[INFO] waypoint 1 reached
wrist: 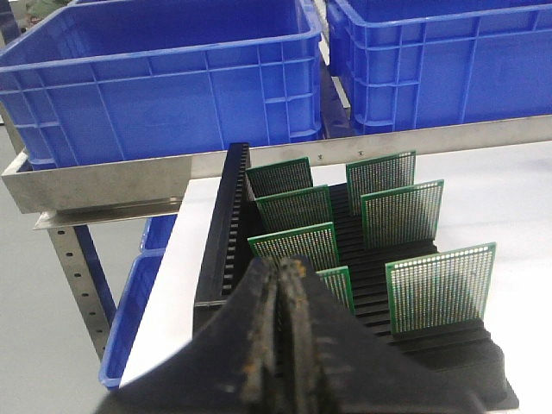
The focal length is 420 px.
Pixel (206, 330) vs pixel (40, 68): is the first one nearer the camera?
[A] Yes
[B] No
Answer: [A]
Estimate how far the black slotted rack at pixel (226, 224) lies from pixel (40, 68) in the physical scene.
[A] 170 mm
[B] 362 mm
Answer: [B]
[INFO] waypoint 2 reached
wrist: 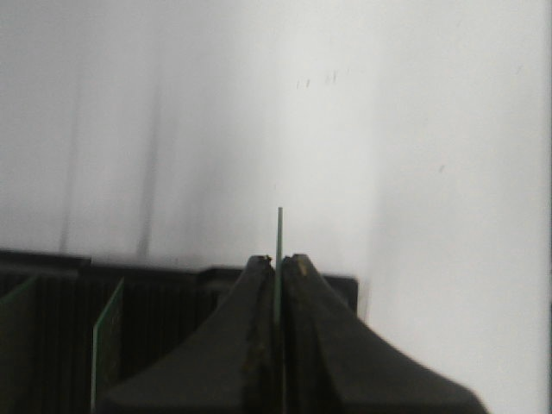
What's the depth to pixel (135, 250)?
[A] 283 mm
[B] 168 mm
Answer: [A]
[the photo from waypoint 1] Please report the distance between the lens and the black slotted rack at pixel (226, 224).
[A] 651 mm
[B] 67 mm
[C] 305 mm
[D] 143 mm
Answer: [C]
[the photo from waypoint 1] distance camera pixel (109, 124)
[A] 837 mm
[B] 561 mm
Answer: [B]
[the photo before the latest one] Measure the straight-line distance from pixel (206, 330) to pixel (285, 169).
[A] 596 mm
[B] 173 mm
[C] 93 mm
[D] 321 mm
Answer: [D]
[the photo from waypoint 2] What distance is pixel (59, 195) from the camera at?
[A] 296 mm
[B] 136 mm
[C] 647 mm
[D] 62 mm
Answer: [A]
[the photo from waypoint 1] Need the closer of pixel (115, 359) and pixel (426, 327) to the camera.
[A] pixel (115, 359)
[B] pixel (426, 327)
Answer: [B]
